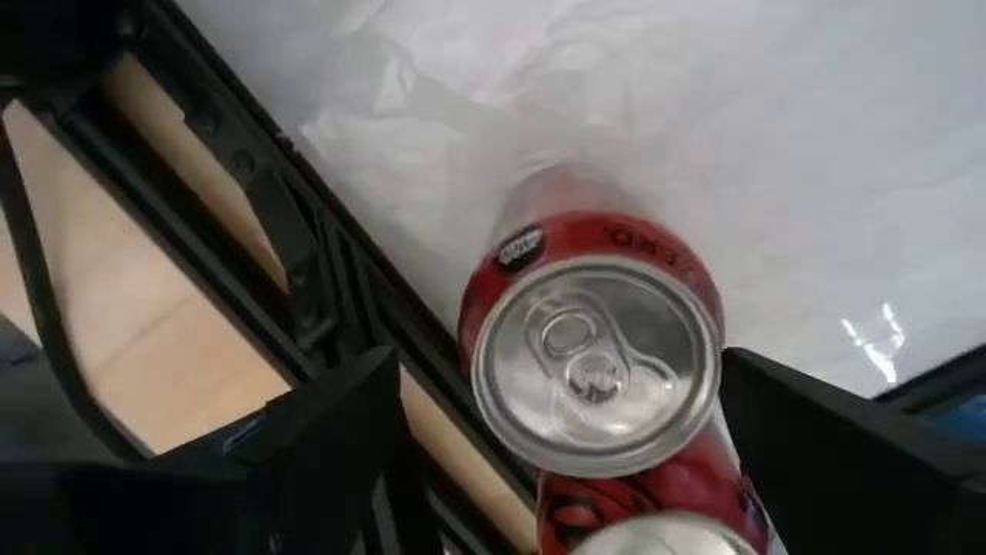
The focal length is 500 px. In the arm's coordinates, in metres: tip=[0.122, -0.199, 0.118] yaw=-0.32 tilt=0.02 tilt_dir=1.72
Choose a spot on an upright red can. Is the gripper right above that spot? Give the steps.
Upright red can: at (592, 363)
Spot straight below the gripper: (540, 347)
Offset right in the picture ≈ 0.013 m
Offset up in the picture ≈ -0.003 m
Picture right, in the arm's axes = (cos(yaw), sin(yaw)) = (cos(-0.32), sin(-0.32)) = (0.949, -0.315)
Picture up, in the arm's axes = (-sin(yaw), cos(yaw)) = (0.315, 0.949)
Move = offset right × picture right + offset up × picture up = 0.013 × (0.949, -0.315) + (-0.003) × (0.315, 0.949) = (0.011, -0.007) m
Goal = tip + move = (0.122, -0.199) + (0.011, -0.007) = (0.133, -0.206) m
Length of the move = √(0.011² + (-0.007)²) = 0.013 m
Lined up (within 0.02 m)? 0.013 < 0.02, so yes
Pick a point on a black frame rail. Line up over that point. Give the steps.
Black frame rail: at (295, 262)
Spot straight below the gripper: (540, 347)
Offset right in the picture ≈ -0.092 m
Offset up in the picture ≈ -0.002 m
Picture right, in the arm's axes = (cos(yaw), sin(yaw)) = (cos(-0.32), sin(-0.32)) = (0.949, -0.315)
Picture up, in the arm's axes = (-sin(yaw), cos(yaw)) = (0.315, 0.949)
Move = offset right × picture right + offset up × picture up = -0.092 × (0.949, -0.315) + (-0.002) × (0.315, 0.949) = (-0.088, 0.027) m
Goal = tip + move = (0.122, -0.199) + (-0.088, 0.027) = (0.034, -0.172) m
Length of the move = √((-0.088)² + 0.027²) = 0.092 m
Lined up before moving (within 0.02 m)? 0.092 ≥ 0.02, so no
